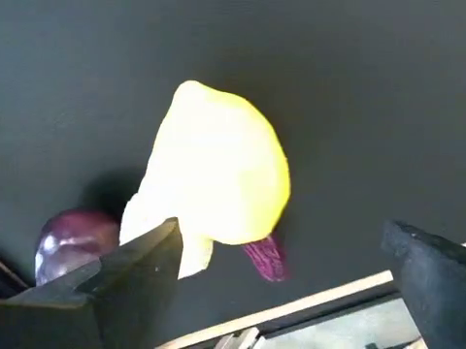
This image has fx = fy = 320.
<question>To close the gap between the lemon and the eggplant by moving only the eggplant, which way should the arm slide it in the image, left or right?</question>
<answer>Right</answer>
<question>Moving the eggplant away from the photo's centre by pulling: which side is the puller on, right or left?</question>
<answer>Left</answer>
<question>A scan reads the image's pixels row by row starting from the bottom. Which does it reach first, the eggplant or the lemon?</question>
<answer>The eggplant</answer>
